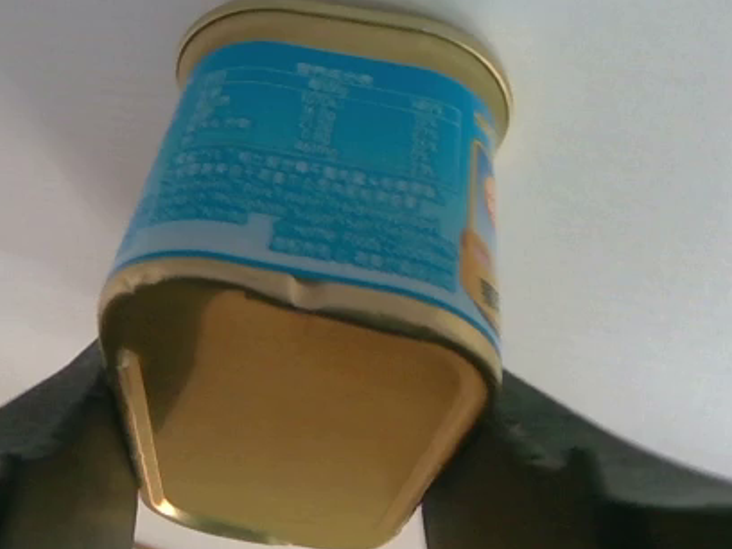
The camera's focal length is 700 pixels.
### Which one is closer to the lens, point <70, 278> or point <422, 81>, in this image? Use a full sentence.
The nearer to the camera, of point <70, 278> and point <422, 81>, is point <422, 81>.

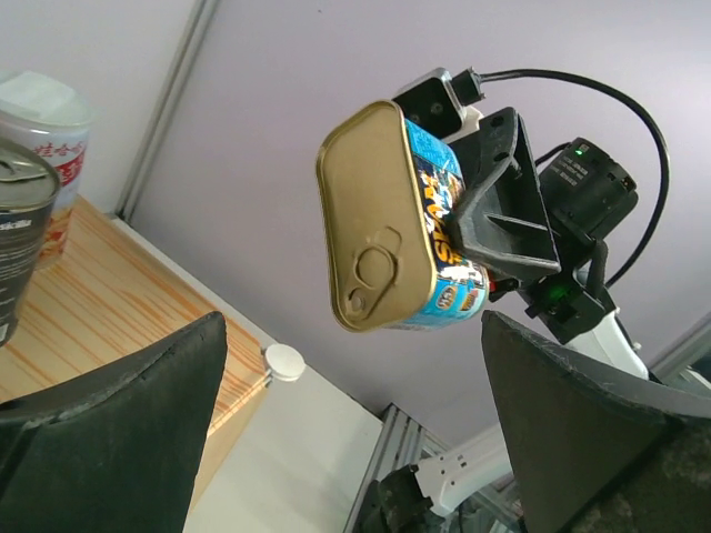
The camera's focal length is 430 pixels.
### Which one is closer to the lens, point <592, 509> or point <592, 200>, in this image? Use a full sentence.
The nearer to the camera, of point <592, 509> and point <592, 200>, is point <592, 509>.

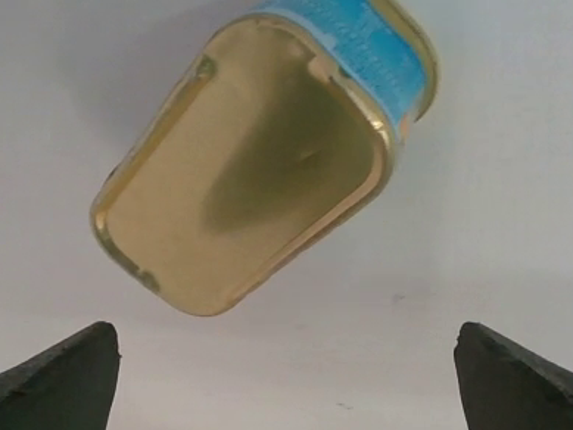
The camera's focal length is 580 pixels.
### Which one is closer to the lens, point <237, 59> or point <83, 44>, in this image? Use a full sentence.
The nearer to the camera, of point <237, 59> and point <83, 44>, is point <237, 59>.

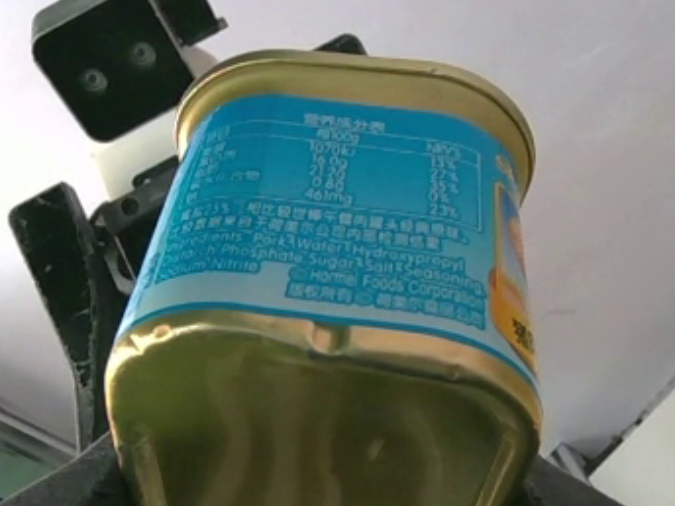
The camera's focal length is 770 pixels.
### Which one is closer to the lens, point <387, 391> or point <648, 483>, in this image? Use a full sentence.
The nearer to the camera, of point <387, 391> and point <648, 483>, is point <387, 391>.

